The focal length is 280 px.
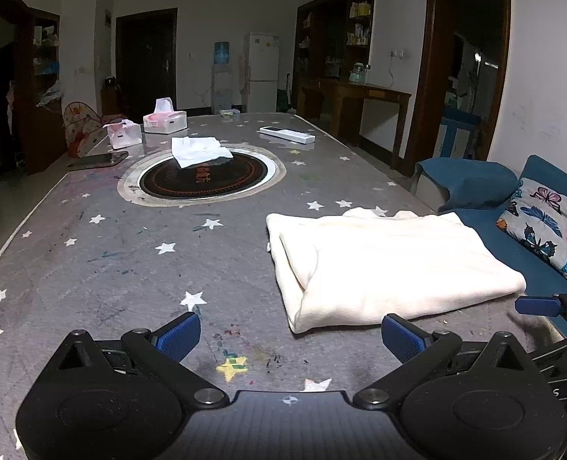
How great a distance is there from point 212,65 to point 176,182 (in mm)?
4618

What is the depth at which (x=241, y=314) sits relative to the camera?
22.5 cm

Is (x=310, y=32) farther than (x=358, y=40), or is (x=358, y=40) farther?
(x=310, y=32)

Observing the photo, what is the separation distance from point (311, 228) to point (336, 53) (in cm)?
414.1

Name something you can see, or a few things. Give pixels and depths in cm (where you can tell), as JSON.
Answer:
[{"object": "butterfly cushion", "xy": [552, 226]}, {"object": "grey star-patterned tabletop", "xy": [100, 268], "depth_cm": 25.8}, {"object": "round black hotplate", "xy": [202, 175], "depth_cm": 48.7}]

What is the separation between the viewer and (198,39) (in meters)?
3.75

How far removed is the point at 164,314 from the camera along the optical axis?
0.22 meters

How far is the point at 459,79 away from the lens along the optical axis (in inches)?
105.44

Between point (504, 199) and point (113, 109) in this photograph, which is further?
point (113, 109)

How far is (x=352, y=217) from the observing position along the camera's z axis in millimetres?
329

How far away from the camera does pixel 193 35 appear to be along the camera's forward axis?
145.22 inches

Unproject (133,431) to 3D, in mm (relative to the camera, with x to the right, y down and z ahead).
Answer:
(-31, 40, 40)

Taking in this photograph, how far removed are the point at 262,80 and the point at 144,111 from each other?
2018mm

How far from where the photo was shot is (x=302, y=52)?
4067mm

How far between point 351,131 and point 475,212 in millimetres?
2309

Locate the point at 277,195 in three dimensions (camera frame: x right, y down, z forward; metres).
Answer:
(-0.010, -0.052, 0.418)

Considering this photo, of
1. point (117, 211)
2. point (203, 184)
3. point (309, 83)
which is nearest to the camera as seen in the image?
point (117, 211)

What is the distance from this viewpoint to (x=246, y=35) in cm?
386.0
